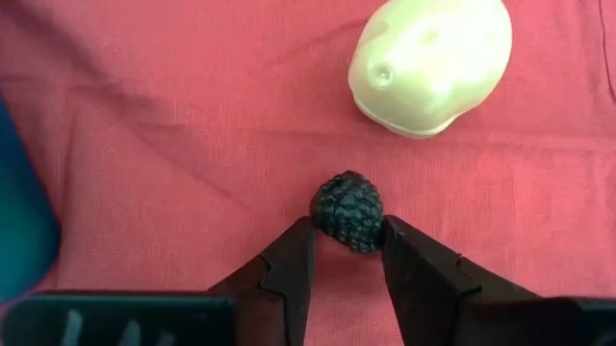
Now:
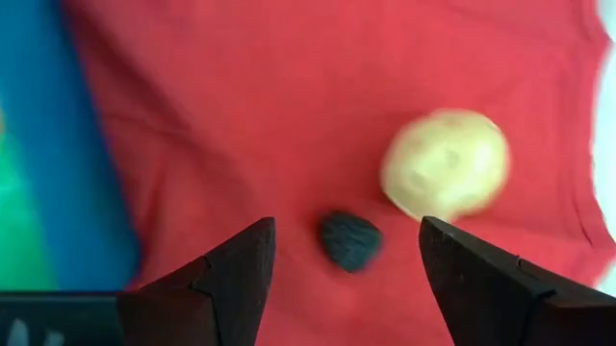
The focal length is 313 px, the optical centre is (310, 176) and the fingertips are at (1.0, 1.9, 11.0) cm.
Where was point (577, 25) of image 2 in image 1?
out of view
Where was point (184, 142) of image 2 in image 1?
[105, 95]
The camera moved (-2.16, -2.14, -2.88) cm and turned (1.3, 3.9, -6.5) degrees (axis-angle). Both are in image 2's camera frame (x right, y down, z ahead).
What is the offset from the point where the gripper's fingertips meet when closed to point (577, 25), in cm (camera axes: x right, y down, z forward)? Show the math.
In image 1: out of view, so can't triangulate
Depth ≈ 18.3 cm
Right of the camera ≈ 15.8 cm
Down from the camera ≈ -9.0 cm
Offset = (right, down, depth) - fingertips = (15.8, -9.0, 18.3) - (1.0, 1.9, 11.0) = (14.8, -10.9, 7.3) cm
Would closing now pinch that exact spot? no
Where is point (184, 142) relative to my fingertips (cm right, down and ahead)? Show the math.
In image 1: (105, 95)
Lens distortion: small
Corrected for the turn = (105, 95) rotated by (-1.3, -3.9, 6.5) degrees = (85, 74)
Parallax in x = 85 - 184 = -99 px
Pixels from centre = 85 - 310 = -225 px
Depth = (focal length * move right - pixels from centre * move ahead) / parallax = (313 * (-2.16) - (-225) * (-2.88)) / (-99) = (-676.08 - 648) / (-99) = -1324.08 / (-99) = 13.4 cm
Right of the camera = (x - centre x) * depth / focal length = (184 - 310) * 13.4 / 313 = -5.4 cm
Down from the camera = (y - centre y) * depth / focal length = (142 - 176) * 13.4 / 313 = -1.5 cm
Offset = (right, down, depth) - fingertips = (-5.4, -1.5, 13.4) - (1.0, 1.9, 11.0) = (-6.4, -3.4, 2.4) cm
Would closing now pinch that exact spot? no
